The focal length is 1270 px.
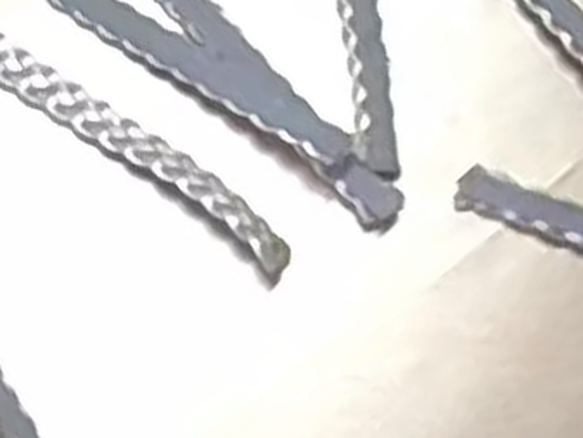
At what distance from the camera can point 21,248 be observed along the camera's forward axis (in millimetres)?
353

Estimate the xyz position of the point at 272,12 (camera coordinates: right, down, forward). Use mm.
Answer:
(-6, -60, 378)

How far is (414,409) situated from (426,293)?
33 millimetres

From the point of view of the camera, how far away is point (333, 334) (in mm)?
351

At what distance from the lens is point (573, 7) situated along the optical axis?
1.267 feet

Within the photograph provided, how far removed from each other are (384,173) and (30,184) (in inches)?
3.97

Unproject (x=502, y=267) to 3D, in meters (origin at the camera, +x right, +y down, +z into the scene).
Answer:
(0.058, 0.014, 0.360)

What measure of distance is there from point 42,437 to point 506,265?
0.136 meters

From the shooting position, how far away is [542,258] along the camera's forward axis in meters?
0.361

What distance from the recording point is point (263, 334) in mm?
350

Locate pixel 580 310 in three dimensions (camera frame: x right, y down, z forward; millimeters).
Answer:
(79, 25, 357)

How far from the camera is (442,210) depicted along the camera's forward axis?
1.202 ft

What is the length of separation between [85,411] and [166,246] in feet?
0.173

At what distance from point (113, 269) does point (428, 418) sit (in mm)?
96

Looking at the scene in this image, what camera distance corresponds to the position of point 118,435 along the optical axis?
0.336 m

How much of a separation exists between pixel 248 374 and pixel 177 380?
19mm

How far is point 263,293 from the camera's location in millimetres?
355

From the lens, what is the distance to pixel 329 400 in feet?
1.126
